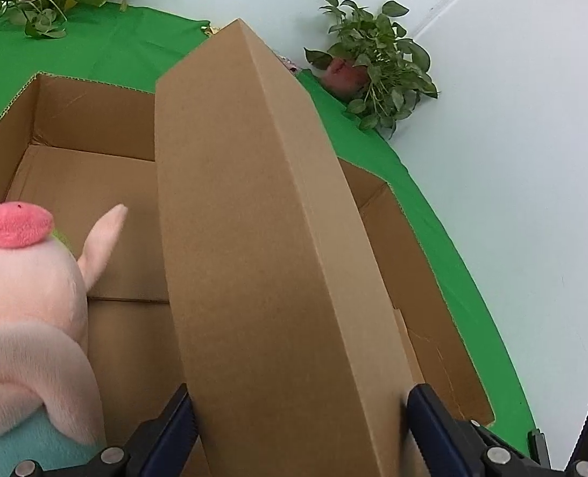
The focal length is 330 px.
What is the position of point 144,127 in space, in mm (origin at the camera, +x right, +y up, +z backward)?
(-141, 112, -279)

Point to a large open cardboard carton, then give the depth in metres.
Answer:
[87, 109], 0.237 metres

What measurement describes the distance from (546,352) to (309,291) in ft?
2.655

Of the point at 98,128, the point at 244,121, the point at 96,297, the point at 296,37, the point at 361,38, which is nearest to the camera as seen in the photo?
the point at 244,121

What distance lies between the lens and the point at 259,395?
9.1cm

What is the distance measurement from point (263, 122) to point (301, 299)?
6.6cm

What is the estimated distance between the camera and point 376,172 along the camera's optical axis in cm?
77.9

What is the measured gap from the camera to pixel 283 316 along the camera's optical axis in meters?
0.093

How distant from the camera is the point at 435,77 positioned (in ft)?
3.176

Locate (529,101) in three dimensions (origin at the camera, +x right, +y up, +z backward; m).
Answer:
(0.648, 0.426, -0.694)

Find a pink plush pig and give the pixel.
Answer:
(6,356)

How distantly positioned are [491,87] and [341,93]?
0.494 metres

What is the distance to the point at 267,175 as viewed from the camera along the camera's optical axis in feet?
0.353

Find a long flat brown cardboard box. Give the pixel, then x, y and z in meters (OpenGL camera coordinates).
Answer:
[270,260], at (-0.007, -0.007, -0.099)

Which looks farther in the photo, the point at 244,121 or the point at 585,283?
the point at 585,283

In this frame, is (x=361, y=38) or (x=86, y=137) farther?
(x=361, y=38)

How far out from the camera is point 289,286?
0.094 m

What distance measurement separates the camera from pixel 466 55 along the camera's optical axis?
2.860ft

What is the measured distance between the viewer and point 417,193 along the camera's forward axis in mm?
913

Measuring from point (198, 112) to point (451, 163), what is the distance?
3.063 feet
